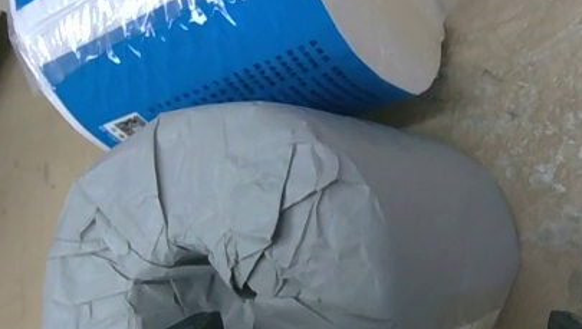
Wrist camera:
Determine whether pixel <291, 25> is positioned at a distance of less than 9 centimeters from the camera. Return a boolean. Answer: False
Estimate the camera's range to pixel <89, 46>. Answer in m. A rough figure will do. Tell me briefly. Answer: Relative to the camera, pixel <89, 46> sits at a depth of 0.19 meters.
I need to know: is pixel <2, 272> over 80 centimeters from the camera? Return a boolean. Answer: False
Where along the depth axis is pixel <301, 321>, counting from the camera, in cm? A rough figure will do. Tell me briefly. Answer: The camera sees pixel <301, 321> at a depth of 14 centimeters.
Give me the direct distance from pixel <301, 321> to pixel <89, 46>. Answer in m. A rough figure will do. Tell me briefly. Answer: The estimated distance from pixel <89, 46> to pixel <301, 321> is 0.11 meters.
